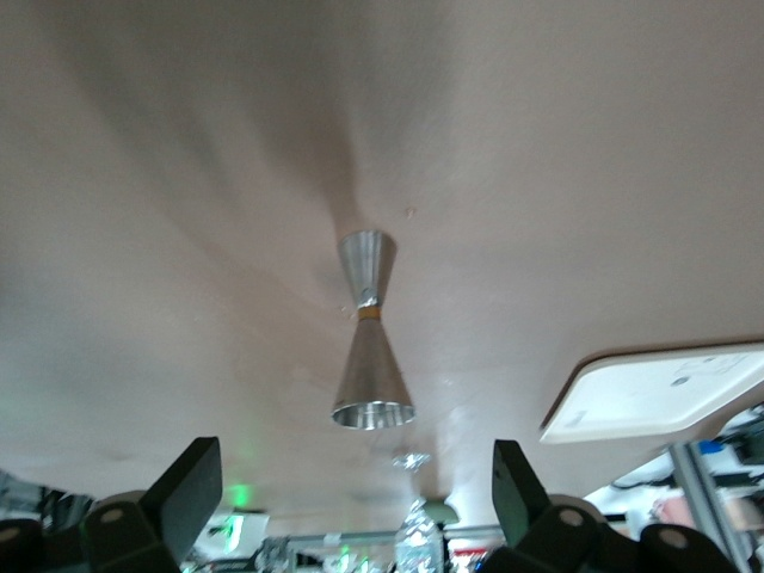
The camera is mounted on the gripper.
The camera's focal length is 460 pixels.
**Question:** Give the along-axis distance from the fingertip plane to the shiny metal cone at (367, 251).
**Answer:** About 5.8 inches along the axis.

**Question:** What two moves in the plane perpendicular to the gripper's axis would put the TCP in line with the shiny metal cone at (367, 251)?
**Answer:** Move the gripper 0.1 inches to the left and 3.0 inches up.

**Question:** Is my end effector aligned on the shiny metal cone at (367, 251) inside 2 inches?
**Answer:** No

